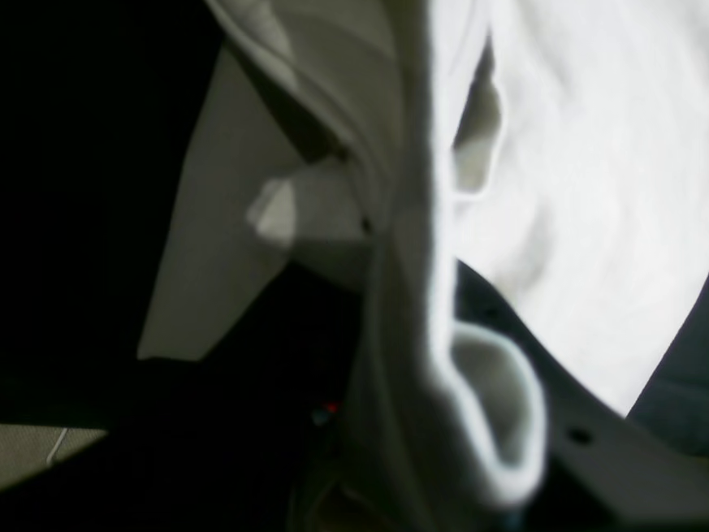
So how far away from us is point 681,448 in this picture, in cm? Reply in plain English.
The camera is 30.4 cm from point 681,448.
Estimate how far from the lens point 185,218 is. Answer in cm. Reply in plain English.
Close to 14.9 cm.
What's the spatial distance between point 210,95 and point 703,421, in cm? Reply in plain English.
It comes to 37.7 cm.
Which one is closer to the lens, point 210,95 or point 703,421, in this image? Reply in plain English.
Going with point 210,95.
How far does the camera sit from point 193,198, in cm? Reply in plain English.
About 14.7 cm.
What is the direct line distance between point 681,448 and point 704,382, in cm? Reply in plain English.
Roughly 5.5 cm.
Could you estimate how far point 704,382 is from the camera, in cm? Reply in plain English.
The camera is 28.7 cm from point 704,382.
I want to know how far point 193,198 is from point 185,218. Answer in cm. Reply in plain English.
I get 0.7 cm.
